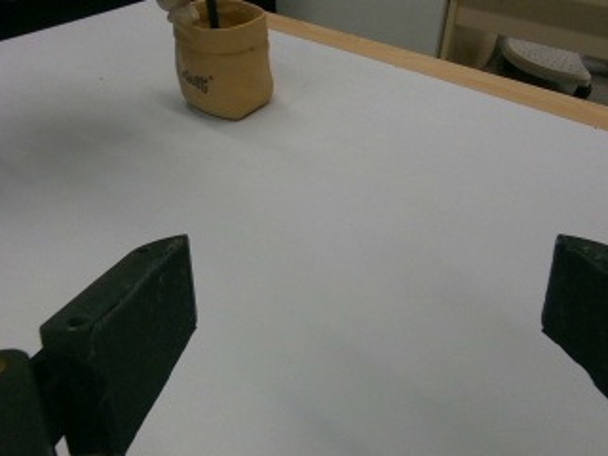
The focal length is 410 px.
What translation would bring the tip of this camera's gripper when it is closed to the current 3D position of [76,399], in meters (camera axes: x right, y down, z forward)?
(-0.049, 0.018, -0.050)

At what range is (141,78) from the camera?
1.409 ft

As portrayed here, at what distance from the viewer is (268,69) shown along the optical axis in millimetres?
361

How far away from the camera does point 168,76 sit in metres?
0.430

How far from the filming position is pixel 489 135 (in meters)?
0.334

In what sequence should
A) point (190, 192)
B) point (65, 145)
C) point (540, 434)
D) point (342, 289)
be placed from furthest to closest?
point (65, 145)
point (190, 192)
point (342, 289)
point (540, 434)

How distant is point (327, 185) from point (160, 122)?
16.8 cm

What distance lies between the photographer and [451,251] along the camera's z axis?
24.5 cm

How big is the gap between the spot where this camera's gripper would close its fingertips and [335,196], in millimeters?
177

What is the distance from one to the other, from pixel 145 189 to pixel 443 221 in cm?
20.7

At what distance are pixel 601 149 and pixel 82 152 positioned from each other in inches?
16.26

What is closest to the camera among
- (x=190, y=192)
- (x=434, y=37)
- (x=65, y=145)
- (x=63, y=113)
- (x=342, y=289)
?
(x=342, y=289)

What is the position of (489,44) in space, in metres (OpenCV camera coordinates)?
(0.805, -0.796, 1.729)

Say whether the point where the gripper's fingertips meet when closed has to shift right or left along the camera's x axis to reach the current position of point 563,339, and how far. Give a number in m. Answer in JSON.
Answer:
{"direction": "right", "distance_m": 0.042}

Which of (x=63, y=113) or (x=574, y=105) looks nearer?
(x=63, y=113)

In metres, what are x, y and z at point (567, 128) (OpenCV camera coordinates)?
(0.227, -0.086, 0.339)

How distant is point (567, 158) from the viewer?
0.307 m

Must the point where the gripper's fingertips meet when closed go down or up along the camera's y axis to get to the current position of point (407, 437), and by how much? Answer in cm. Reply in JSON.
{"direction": "down", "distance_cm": 8.2}

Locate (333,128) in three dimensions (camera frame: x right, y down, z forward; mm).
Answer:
(26, -85, 349)

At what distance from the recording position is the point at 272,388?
0.190m

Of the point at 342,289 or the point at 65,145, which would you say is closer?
the point at 342,289

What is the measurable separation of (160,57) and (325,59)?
182mm

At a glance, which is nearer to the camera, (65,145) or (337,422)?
(337,422)

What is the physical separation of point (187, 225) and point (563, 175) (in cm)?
27.0

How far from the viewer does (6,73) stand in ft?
1.466

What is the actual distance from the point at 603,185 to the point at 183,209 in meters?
0.298

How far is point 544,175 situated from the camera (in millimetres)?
293
